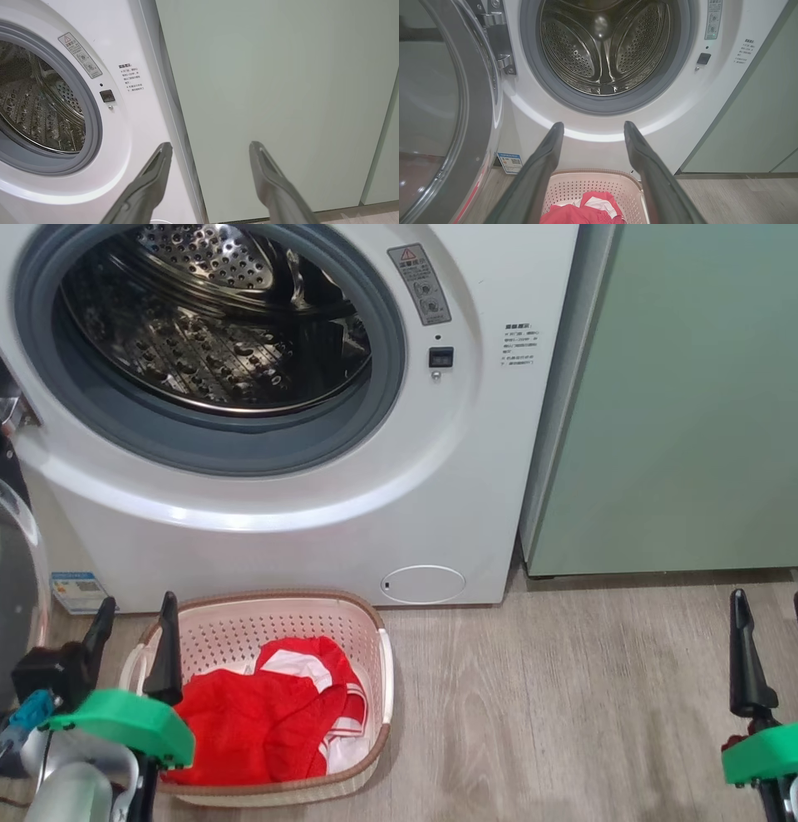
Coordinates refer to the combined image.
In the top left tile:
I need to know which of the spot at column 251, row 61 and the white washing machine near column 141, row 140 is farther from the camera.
white washing machine near column 141, row 140

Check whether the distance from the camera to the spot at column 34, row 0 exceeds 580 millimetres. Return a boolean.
False

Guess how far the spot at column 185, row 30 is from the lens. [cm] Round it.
33

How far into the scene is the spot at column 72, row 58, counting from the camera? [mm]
364

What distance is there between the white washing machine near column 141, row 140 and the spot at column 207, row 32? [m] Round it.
0.24

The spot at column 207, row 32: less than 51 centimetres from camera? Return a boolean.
True

